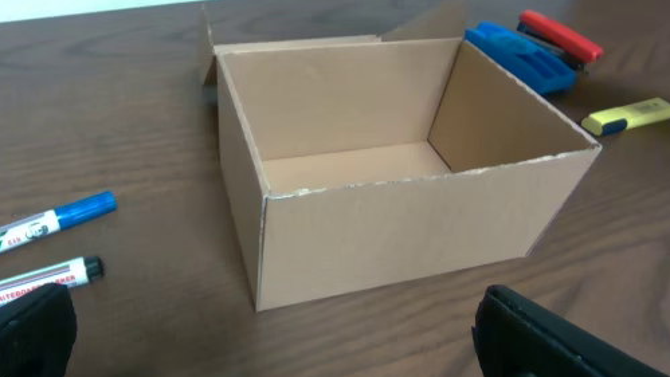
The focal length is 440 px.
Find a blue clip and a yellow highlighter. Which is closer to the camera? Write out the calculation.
Blue clip: at (524, 58), depth: about 47.8 cm
Yellow highlighter: at (615, 120), depth: about 40.9 cm
Comparison: 40.9 < 47.8
Closer to the camera: yellow highlighter
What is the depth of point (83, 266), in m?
0.255
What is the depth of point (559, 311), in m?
0.268
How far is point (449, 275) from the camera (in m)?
0.283
